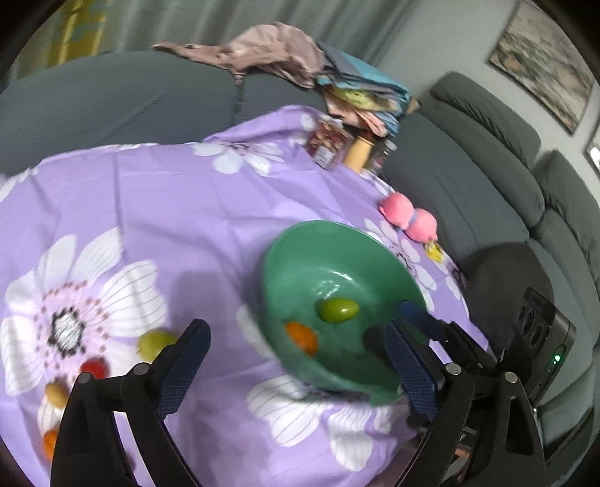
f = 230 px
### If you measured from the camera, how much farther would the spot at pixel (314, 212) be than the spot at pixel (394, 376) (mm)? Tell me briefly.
By about 187 mm.

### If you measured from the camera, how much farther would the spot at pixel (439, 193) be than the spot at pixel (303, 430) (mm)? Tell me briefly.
By about 465 mm.

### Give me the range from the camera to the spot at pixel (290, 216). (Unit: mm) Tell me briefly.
Roughly 374 mm from the viewpoint.

